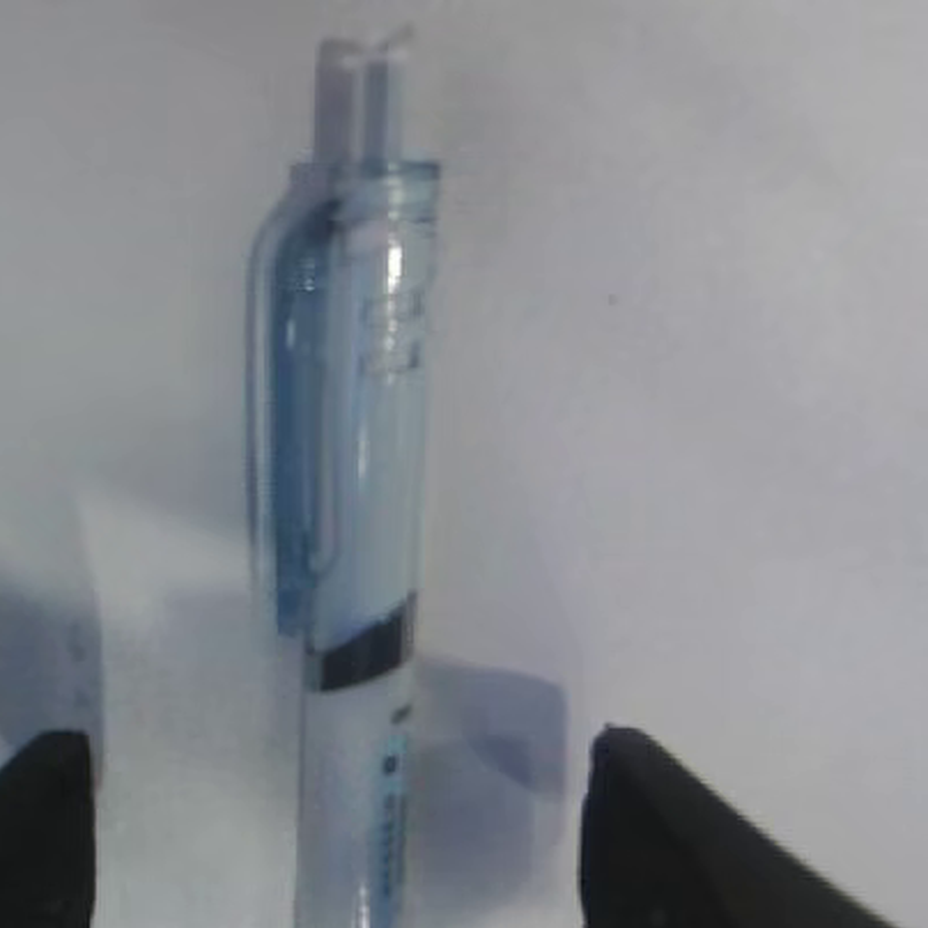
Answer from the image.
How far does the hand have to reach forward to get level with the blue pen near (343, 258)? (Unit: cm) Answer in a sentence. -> The along-axis distance from the fingertips to the blue pen near (343, 258) works out to 0.6 cm.
